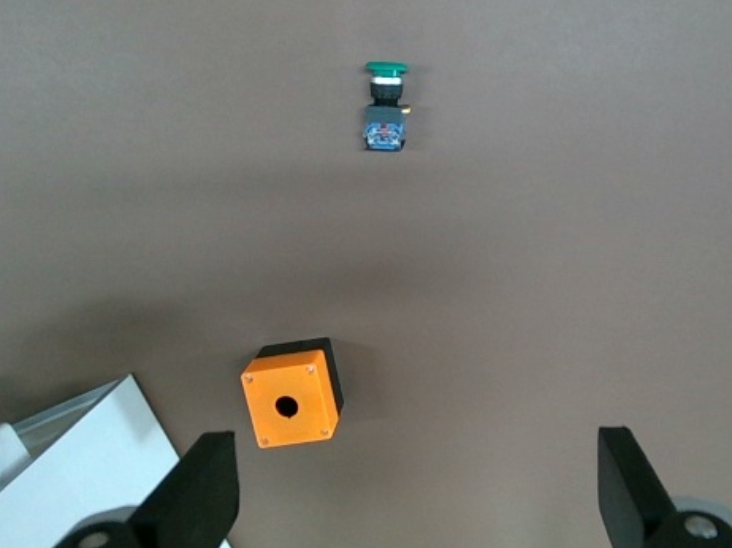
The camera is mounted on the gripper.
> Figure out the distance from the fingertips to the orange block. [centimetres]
The fingertips are 43.6cm from the orange block.
